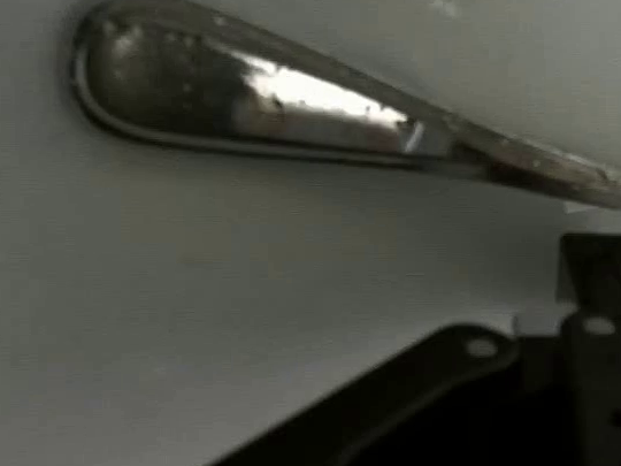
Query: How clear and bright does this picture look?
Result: Dim and rather blurry.
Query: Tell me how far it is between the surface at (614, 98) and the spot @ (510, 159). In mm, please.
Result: About 29 mm, straight-line.
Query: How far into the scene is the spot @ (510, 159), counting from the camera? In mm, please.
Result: 156 mm or so.
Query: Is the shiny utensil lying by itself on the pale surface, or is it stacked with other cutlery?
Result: It is lying by itself, with no other cutlery in view.
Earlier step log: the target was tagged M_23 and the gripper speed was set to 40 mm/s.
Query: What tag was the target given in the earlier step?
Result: M_23
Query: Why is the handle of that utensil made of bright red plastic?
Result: It isn't red plastic; the handle is shiny and silver-coloured, like metal.
